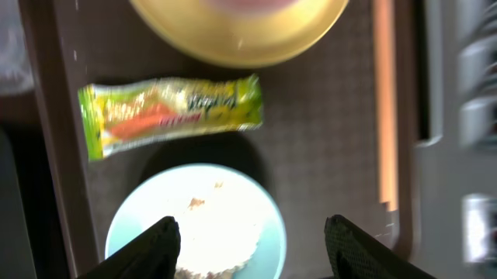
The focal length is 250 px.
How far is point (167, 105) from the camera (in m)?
0.198
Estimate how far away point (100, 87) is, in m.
0.195
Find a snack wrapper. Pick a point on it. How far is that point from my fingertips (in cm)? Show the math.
Where the fingertips would meet: pixel (247, 229), depth ≈ 9.5 cm
Snack wrapper: pixel (137, 115), depth ≈ 19.3 cm
Ahead = object depth - fingertip depth = 19.3 - 9.5 = 9.8 cm
Right of the fingertips ≈ -8.6 cm
Down from the fingertips ≈ -5.3 cm
Distance = √(ahead² + right² + down²) = √(9.8² + (-8.6)² + (-5.3)²) = 14.1 cm
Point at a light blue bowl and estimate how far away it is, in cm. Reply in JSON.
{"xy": [163, 192], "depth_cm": 19.9}
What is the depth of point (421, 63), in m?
0.215
